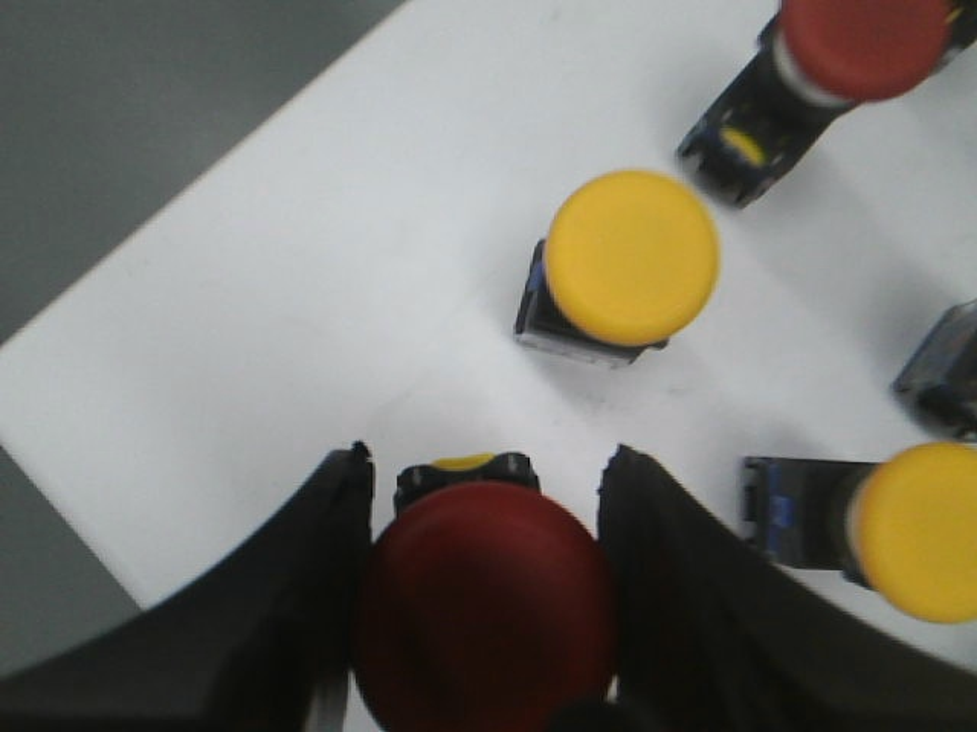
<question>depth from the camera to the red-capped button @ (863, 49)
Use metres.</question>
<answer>approx. 0.168 m</answer>
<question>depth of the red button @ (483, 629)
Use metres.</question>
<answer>approx. 0.099 m</answer>
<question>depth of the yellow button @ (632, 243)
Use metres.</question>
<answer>approx. 0.161 m</answer>
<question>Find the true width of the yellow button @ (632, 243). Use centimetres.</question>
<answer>approx. 3.8 cm</answer>
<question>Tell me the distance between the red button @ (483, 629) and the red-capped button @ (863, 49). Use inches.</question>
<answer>approx. 5.9 in</answer>
